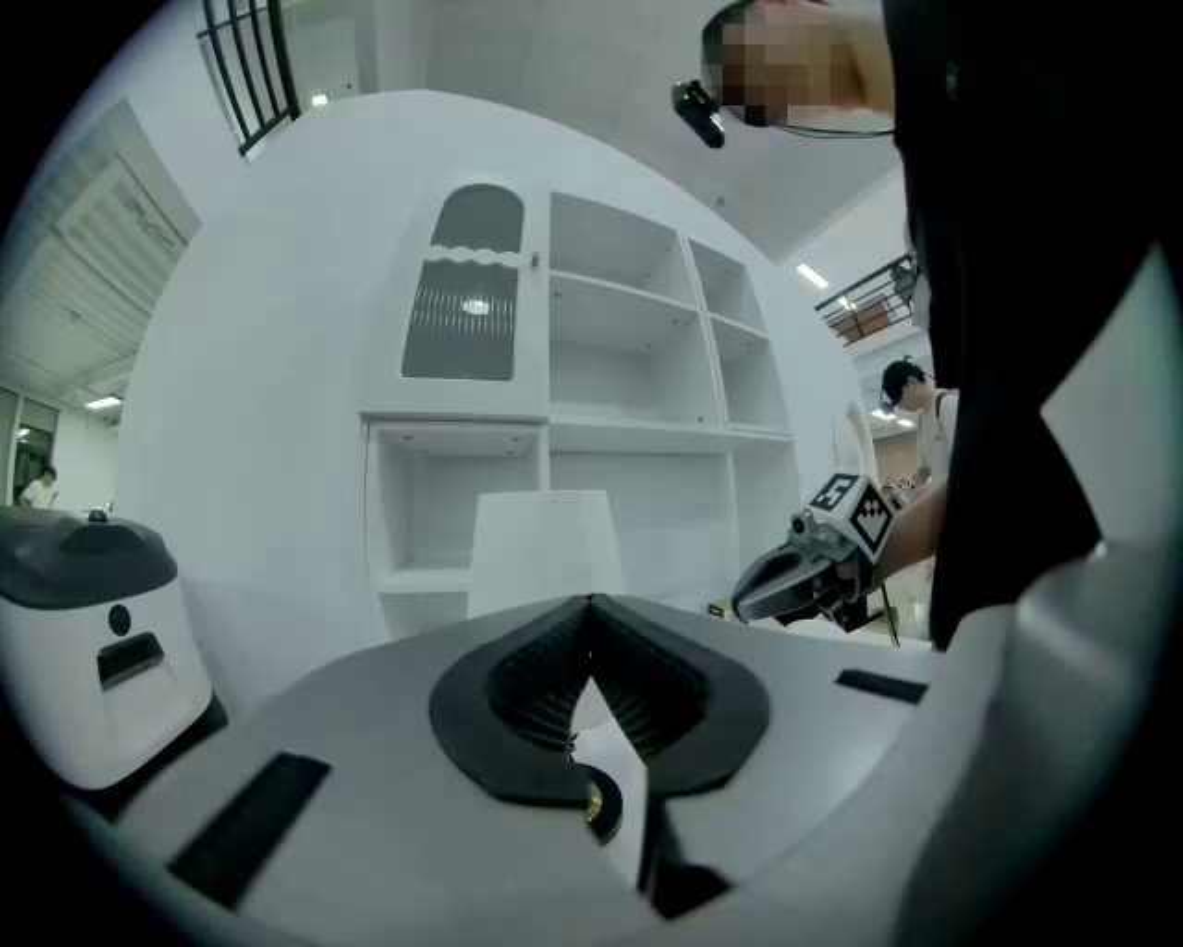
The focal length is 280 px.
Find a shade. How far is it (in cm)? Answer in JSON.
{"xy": [540, 548], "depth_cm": 19.6}
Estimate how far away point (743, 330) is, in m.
0.665
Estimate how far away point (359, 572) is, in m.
0.327
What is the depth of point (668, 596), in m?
0.761
